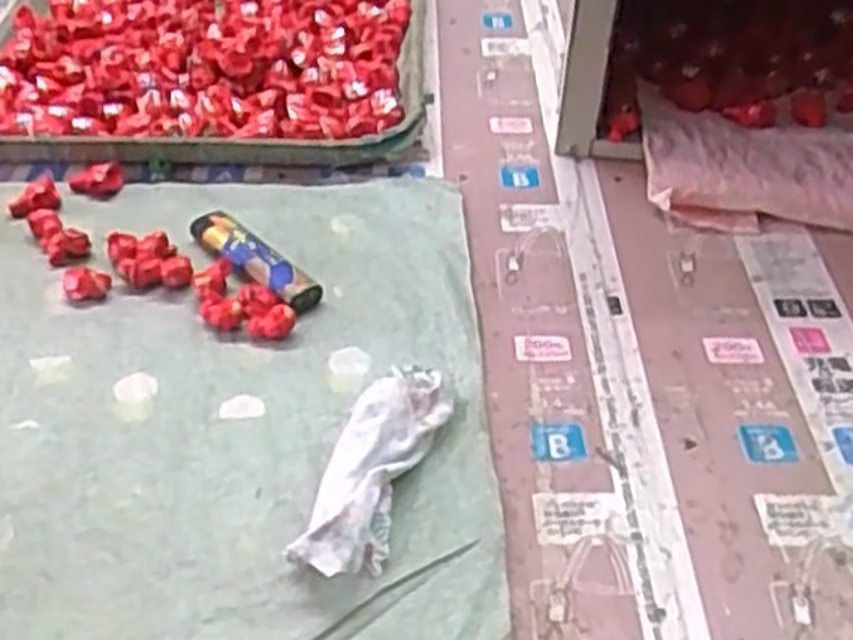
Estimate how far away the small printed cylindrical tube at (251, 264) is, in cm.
48.2
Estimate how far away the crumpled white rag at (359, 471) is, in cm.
37.1
